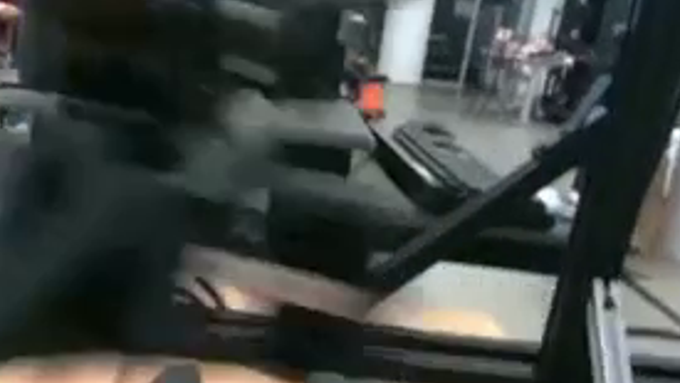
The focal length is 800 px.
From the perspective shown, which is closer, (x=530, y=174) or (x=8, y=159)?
(x=8, y=159)

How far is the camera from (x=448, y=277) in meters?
0.94

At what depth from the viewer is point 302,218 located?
0.786ft

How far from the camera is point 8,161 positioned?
0.22 meters

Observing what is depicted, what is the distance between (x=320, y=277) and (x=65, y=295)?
0.08 metres

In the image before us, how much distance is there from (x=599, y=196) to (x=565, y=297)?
0.09 metres

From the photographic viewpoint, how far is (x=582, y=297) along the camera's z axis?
26.60 inches

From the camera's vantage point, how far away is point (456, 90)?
4524 millimetres

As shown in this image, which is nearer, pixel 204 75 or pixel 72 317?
pixel 72 317

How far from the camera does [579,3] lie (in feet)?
15.03

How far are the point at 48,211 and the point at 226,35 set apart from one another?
72 millimetres

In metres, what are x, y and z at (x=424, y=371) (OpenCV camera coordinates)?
(0.067, 0.150, 0.674)

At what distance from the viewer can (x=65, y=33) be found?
0.23 metres

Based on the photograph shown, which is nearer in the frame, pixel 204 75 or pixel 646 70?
pixel 204 75

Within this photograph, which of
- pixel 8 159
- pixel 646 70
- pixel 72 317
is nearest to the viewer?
pixel 72 317

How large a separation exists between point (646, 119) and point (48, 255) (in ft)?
1.78

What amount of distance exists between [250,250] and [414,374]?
46.3 centimetres

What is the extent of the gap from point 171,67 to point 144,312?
72mm

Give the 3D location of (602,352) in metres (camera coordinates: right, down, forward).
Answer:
(0.195, 0.124, 0.645)

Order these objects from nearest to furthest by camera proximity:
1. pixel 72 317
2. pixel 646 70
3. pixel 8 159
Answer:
pixel 72 317
pixel 8 159
pixel 646 70

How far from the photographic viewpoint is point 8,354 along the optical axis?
175 millimetres

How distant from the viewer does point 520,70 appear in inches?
178.77

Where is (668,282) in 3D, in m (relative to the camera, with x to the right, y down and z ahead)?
(1.454, 0.427, 3.909)
